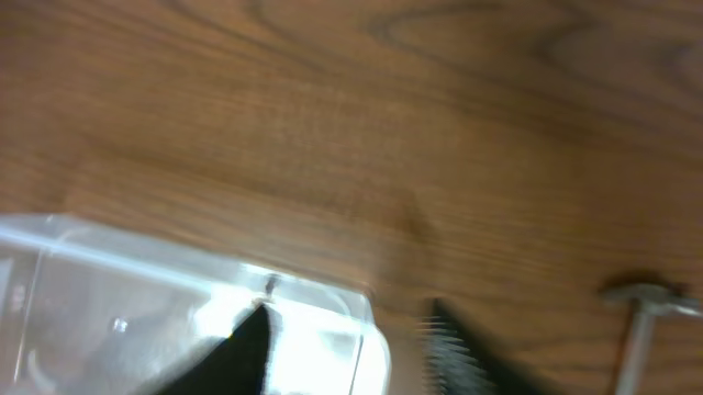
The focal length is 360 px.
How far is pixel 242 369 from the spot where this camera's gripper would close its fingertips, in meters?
0.034

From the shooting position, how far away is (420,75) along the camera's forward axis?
0.289m

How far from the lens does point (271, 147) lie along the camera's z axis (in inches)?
11.73

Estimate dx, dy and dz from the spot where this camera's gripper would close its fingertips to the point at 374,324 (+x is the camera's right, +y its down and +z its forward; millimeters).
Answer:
(22, 72, 202)

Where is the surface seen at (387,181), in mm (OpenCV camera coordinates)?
(32, -12, 293)

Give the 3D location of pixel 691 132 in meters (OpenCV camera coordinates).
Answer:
(0.269, -0.050, 0.277)

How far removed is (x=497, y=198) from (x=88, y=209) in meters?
0.348

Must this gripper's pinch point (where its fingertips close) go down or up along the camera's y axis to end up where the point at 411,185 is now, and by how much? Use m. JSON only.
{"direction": "up", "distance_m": 0.043}

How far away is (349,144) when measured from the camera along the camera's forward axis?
0.294 metres

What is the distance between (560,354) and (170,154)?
365 millimetres

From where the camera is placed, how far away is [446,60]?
0.942ft

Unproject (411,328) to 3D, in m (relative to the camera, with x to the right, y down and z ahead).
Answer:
(0.052, 0.110, 0.295)

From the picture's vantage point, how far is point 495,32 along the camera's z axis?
0.931 feet

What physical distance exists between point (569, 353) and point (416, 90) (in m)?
0.248

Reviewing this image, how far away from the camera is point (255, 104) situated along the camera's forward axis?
298mm

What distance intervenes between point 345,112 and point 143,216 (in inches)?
7.69

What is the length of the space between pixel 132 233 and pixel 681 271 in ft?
1.488

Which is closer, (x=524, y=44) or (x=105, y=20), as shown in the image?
(x=524, y=44)

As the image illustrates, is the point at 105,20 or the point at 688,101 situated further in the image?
the point at 105,20

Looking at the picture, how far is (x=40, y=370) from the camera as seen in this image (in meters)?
0.315

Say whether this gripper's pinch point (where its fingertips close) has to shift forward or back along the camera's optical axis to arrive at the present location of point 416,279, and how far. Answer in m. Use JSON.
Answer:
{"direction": "forward", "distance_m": 0.199}

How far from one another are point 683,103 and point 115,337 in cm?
50.8

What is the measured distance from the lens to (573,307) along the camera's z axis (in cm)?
28.7

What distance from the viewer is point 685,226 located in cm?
28.0
